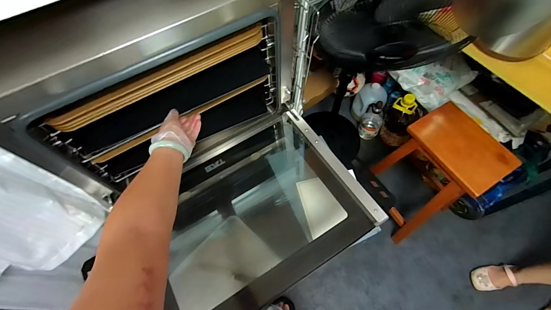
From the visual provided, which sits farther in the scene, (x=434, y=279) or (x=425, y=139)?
(x=434, y=279)

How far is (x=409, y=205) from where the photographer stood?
1.493 metres

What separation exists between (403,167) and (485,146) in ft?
2.003

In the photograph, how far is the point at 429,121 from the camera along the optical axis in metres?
0.982

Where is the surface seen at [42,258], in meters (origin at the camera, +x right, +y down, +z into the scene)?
(-0.598, 0.266, 0.679)

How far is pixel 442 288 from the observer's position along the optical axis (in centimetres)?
127.2

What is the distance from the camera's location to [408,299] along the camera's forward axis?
4.105 ft

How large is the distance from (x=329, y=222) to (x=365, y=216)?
21.1 centimetres

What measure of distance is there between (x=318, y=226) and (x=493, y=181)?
58.4 centimetres

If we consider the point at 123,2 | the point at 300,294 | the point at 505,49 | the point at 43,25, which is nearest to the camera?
the point at 43,25

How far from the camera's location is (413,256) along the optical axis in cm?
133.4

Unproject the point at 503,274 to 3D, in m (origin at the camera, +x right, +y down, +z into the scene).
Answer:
(1.060, 0.558, 1.232)

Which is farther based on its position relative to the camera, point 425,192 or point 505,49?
point 425,192

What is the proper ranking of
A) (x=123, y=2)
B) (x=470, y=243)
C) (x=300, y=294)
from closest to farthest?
1. (x=123, y=2)
2. (x=300, y=294)
3. (x=470, y=243)

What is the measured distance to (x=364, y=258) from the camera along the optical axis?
126.6 cm

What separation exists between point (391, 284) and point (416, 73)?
1.051 metres

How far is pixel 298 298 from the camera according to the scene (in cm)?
119.6

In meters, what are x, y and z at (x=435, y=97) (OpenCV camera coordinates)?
(0.767, -0.278, 1.271)

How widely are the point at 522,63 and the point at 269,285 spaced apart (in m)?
1.114

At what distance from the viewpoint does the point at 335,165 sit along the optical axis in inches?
29.00

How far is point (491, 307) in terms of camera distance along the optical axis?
47.75 inches

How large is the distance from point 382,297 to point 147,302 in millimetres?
1311

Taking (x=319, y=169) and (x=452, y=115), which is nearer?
(x=319, y=169)
